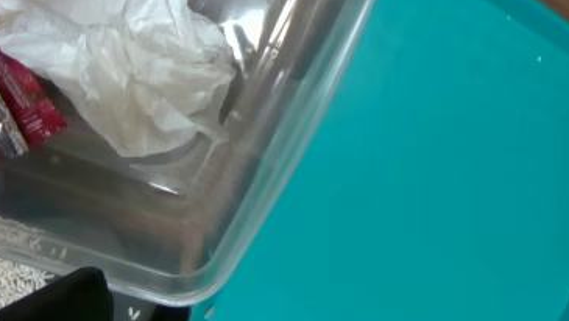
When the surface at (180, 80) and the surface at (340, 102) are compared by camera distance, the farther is the surface at (340, 102).
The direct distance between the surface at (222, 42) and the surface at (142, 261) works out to 4.9 inches.
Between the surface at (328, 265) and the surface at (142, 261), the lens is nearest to the surface at (142, 261).
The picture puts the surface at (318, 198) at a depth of 13.1 inches.
